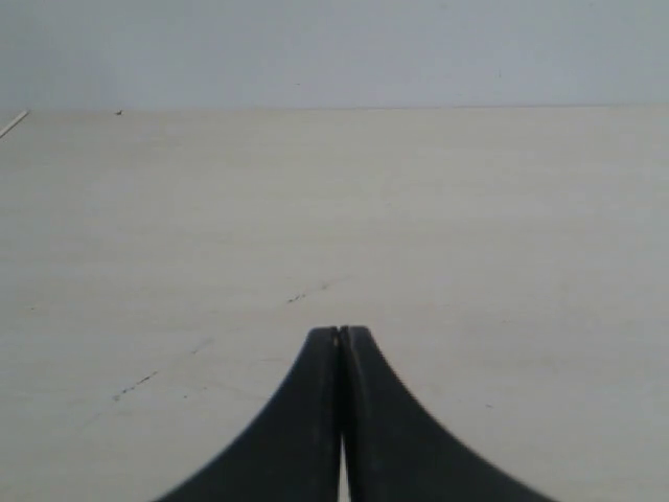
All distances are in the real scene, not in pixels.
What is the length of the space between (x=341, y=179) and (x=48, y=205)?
0.278 meters

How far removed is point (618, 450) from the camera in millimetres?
284

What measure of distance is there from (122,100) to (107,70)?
40 mm

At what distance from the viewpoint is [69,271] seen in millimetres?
408

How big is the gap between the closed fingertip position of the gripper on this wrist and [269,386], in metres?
0.215

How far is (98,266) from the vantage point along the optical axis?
41.3 cm

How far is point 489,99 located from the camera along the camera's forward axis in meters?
0.662

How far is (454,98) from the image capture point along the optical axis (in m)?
0.661

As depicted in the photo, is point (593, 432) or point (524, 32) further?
point (524, 32)

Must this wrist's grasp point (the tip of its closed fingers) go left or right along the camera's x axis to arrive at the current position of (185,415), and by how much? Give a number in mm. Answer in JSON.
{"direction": "left", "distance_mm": 88}

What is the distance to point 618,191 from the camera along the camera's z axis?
0.495m

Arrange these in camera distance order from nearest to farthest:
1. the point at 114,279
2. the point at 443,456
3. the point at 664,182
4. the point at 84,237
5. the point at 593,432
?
1. the point at 443,456
2. the point at 593,432
3. the point at 114,279
4. the point at 84,237
5. the point at 664,182

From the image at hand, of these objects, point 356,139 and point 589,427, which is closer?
point 589,427

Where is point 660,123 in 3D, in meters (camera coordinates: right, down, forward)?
(0.387, -0.122, 0.614)

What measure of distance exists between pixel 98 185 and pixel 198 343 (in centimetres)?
24.6

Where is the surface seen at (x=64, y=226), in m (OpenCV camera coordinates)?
(-0.236, -0.001, 0.457)

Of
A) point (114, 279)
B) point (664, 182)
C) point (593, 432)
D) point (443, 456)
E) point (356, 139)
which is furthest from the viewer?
point (356, 139)

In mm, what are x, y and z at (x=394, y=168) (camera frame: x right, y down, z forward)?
(65, -61, 538)

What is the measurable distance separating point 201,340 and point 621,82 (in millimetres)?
596

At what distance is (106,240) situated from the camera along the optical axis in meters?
0.440

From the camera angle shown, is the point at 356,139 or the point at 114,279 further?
the point at 356,139

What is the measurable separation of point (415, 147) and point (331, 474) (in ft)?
1.739

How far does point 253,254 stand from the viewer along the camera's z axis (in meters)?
0.425

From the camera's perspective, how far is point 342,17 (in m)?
0.598

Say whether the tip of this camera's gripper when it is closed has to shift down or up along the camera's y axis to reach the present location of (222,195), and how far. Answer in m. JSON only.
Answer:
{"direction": "up", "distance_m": 0.063}

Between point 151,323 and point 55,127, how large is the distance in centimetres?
37.8

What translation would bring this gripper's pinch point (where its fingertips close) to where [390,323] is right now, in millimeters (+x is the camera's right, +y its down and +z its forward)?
(39, 36, 241)
